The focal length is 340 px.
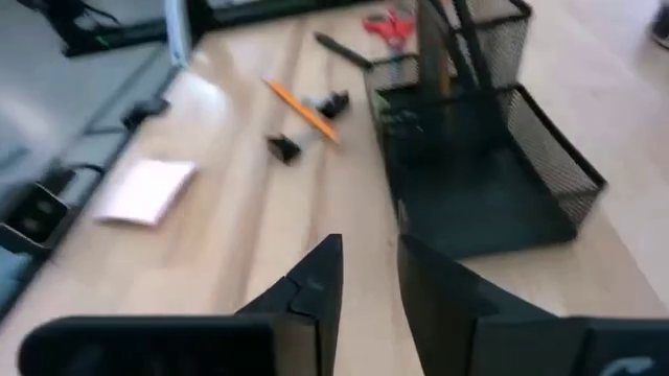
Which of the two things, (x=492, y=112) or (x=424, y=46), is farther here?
(x=424, y=46)

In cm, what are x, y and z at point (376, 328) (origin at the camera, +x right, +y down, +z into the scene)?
(2.3, 8.0, 19.2)

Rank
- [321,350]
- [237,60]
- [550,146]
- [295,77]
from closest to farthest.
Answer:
[321,350] → [550,146] → [295,77] → [237,60]

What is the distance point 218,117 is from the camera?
37.9 centimetres

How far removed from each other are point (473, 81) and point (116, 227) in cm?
30.9

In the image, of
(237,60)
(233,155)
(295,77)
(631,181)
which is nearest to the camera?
(631,181)

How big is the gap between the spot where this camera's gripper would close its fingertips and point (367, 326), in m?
0.105

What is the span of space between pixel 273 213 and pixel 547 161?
19.4 cm

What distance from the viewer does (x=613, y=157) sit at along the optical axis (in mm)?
242

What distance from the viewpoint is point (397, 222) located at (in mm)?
239

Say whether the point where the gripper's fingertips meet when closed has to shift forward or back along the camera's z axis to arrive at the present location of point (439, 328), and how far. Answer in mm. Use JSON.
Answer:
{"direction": "back", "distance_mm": 40}

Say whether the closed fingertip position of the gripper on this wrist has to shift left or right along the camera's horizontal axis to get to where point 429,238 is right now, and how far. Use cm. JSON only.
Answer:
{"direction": "right", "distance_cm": 5.0}

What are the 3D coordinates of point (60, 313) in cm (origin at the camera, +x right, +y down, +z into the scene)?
(-19.8, 8.9, 23.7)

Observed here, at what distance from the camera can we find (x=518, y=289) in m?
0.192

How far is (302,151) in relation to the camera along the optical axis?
31.0 centimetres

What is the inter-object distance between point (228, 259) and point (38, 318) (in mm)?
142

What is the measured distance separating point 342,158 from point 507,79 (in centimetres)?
13.9

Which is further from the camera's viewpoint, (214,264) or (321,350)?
(214,264)

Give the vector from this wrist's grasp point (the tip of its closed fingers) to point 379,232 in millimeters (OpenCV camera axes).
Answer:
(20, 11, 127)

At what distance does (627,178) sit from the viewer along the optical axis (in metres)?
0.228

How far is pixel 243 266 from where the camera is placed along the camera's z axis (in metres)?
0.237

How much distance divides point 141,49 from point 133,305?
0.563m

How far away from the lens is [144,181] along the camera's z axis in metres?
0.316

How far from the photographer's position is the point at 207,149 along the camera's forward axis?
13.41 inches

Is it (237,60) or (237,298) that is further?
(237,60)

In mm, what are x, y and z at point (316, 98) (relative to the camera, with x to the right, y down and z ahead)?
(-23, -100, 368)

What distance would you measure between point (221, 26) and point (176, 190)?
38.8 cm
